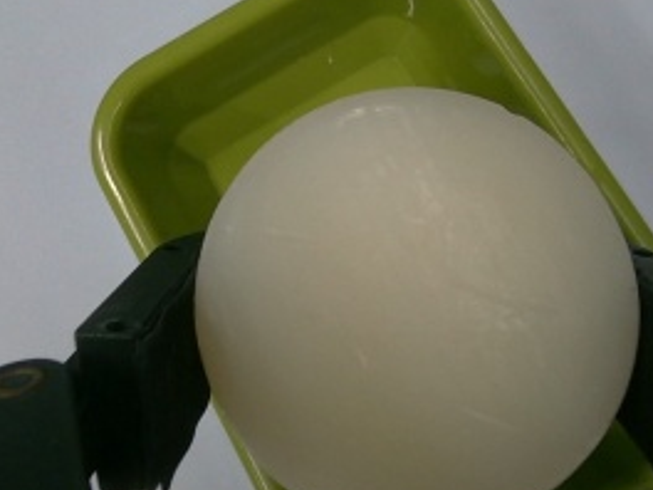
<question>Please estimate how far the white ball at (416, 300) lies from point (565, 322).</question>
<answer>1.9 centimetres or so.</answer>
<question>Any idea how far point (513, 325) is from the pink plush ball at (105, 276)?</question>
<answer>There isn't a pink plush ball in this view.</answer>
<question>How far is point (159, 340) from where the picture was taken?</question>
<answer>6.9 centimetres, roughly.</answer>
<question>Let me know the depth of point (58, 268).</question>
<answer>It's 15.3 centimetres away.</answer>
